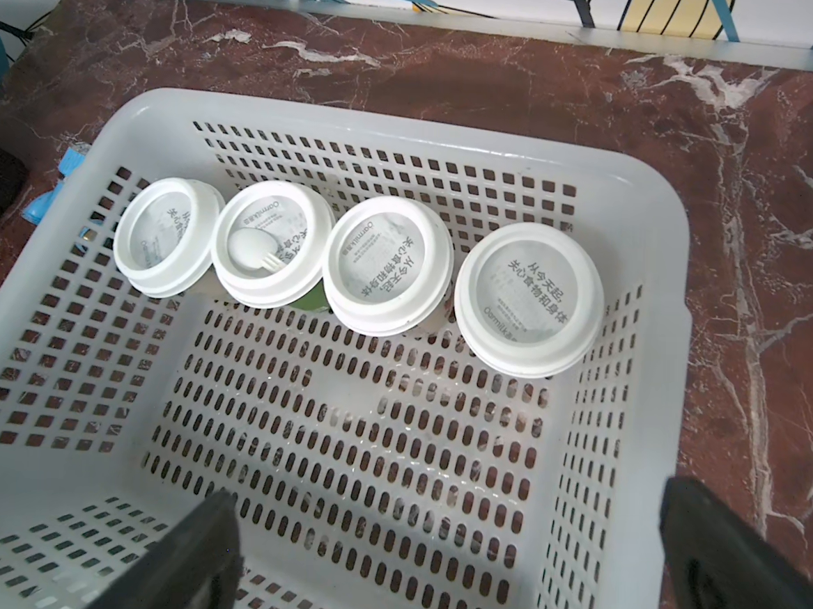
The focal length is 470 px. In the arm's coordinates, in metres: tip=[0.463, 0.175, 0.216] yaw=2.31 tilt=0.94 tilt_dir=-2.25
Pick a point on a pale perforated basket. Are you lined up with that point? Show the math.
Pale perforated basket: pixel (660, 202)
Where the gripper would land if it went straight down: (518, 493)
Offset right in the picture ≈ 0.075 m
Offset up in the picture ≈ 0.108 m
Picture right, in the arm's axes = (cos(yaw), sin(yaw)) = (cos(2.31), sin(2.31)) = (-0.674, 0.739)
Picture up, in the arm's axes = (-sin(yaw), cos(yaw)) = (-0.739, -0.674)
Move = offset right × picture right + offset up × picture up = 0.075 × (-0.674, 0.739) + 0.108 × (-0.739, -0.674) = (-0.130, -0.017) m
Target = tip + move = (0.463, 0.175) + (-0.130, -0.017) = (0.333, 0.158) m
Distance to move = √((-0.130)² + (-0.017)²) = 0.131 m
Lined up (within 0.02 m)? 0.131 ≥ 0.02, so no
